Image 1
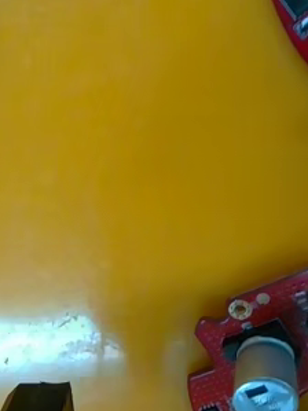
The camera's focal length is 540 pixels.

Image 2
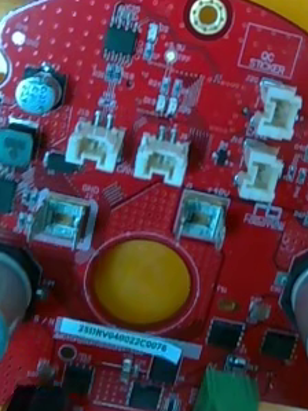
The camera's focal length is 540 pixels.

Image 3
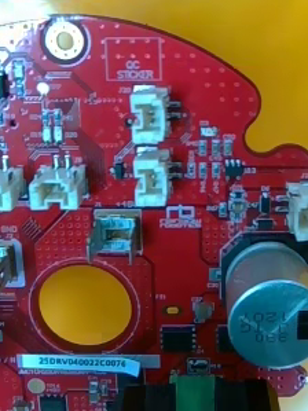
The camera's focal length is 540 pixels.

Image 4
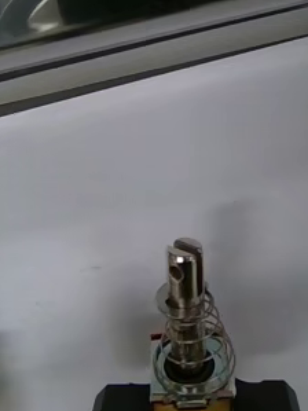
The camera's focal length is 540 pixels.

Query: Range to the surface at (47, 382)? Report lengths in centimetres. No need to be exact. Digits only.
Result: 12
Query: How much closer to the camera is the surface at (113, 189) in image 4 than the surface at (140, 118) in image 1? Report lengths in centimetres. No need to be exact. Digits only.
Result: 3
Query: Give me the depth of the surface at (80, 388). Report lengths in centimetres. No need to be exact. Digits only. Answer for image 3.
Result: 12
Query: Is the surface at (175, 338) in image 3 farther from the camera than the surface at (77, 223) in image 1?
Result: no
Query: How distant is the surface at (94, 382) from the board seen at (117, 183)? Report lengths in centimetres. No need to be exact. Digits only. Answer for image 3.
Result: 5
